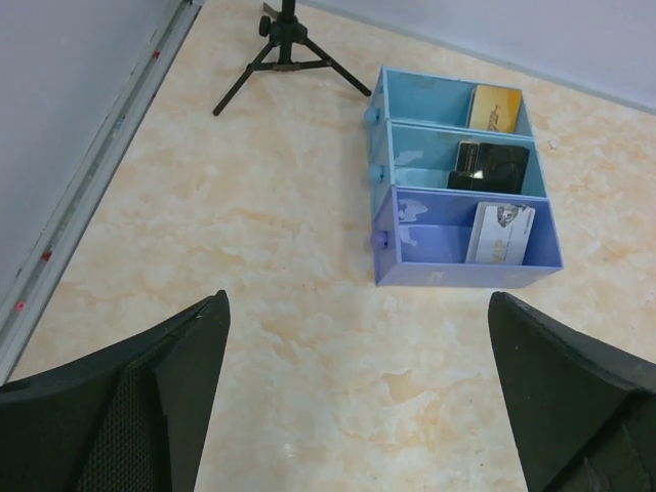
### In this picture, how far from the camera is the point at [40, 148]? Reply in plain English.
16.4 in, roughly.

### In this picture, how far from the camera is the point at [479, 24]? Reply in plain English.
23.1 in, roughly.

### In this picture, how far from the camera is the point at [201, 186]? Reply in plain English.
18.4 in, roughly.

